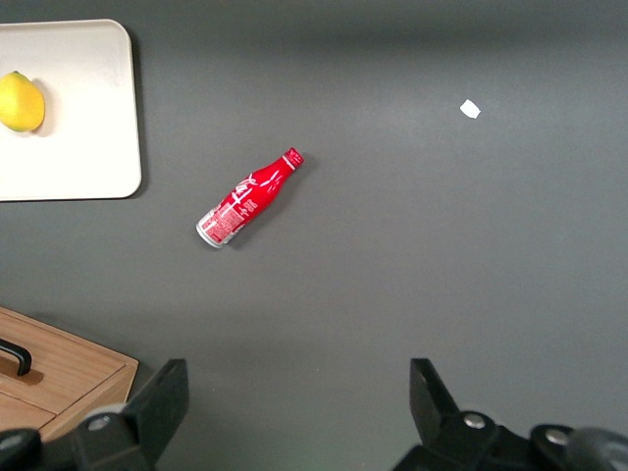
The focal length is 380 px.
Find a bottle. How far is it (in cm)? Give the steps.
Location: (256, 191)
Edges: (204, 240), (298, 152)
Span in pixels = sqrt((298 - 204)^2 + (240 - 152)^2) = 129 px
Real span: about 19.1 cm
Distance from the camera = focal length * real span / span in pixels = 380 * 19.1 / 129 = 56.3 cm
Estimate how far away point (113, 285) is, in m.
0.613
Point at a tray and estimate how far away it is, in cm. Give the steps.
Location: (81, 156)
Edges: (66, 21), (70, 199)
Span in pixels = sqrt((70 - 66)^2 + (199 - 21)^2) = 178 px
Real span: about 27.2 cm
Distance from the camera = focal length * real span / span in pixels = 380 * 27.2 / 178 = 58.1 cm
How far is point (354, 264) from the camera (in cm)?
59.6
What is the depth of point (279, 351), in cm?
61.3
